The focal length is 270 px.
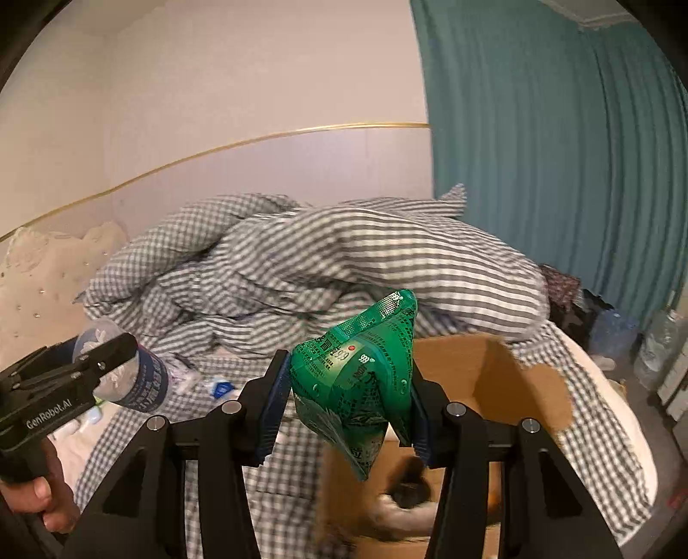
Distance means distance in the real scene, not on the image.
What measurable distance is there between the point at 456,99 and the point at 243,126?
45.16 inches

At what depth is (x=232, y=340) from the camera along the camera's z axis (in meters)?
0.60

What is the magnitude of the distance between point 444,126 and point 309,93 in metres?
0.73

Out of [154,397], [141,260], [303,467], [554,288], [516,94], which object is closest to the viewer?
[154,397]

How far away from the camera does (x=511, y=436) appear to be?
0.197ft

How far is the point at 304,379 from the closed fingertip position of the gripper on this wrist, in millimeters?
36

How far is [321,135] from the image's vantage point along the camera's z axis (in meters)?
1.17

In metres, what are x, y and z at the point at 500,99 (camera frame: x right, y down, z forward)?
(0.913, -1.104, 1.048)

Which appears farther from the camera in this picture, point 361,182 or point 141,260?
point 361,182

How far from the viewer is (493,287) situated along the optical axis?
1.218 feet

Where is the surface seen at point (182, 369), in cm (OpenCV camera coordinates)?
(-38.6, 19.5, 53.3)

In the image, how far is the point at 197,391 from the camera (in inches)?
20.38

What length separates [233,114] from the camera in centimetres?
109.3

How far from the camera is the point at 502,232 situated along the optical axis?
1460 mm

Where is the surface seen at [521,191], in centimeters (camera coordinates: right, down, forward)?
(112.2, -61.1, 132.9)

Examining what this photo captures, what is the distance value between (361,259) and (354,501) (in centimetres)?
38.2

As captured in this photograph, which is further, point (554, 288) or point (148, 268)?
point (554, 288)

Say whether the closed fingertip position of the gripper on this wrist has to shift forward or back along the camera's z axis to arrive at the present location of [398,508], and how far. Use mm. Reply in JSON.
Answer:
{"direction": "forward", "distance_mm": 117}

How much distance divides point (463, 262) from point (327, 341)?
354 millimetres

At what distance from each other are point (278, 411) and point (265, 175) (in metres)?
1.39

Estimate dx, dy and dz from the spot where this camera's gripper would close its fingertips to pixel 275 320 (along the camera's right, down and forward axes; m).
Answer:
(-0.160, 0.038, 0.474)

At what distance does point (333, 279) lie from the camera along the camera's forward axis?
516mm

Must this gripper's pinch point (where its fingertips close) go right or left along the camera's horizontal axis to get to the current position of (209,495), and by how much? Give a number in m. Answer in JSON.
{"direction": "left", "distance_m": 0.032}

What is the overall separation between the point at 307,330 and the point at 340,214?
0.28 m

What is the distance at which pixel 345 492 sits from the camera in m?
0.27

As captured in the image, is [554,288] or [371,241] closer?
[371,241]

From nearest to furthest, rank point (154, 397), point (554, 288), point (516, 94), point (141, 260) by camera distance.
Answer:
1. point (154, 397)
2. point (141, 260)
3. point (516, 94)
4. point (554, 288)
